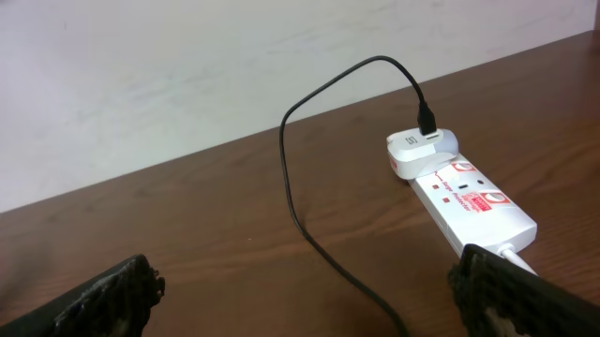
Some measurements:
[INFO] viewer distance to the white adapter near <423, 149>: 31.7 cm
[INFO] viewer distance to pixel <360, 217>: 33.5 cm
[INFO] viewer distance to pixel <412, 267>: 26.6 cm
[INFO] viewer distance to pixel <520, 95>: 44.6 cm
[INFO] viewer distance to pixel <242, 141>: 60.9 cm
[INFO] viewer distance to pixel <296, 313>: 26.3 cm
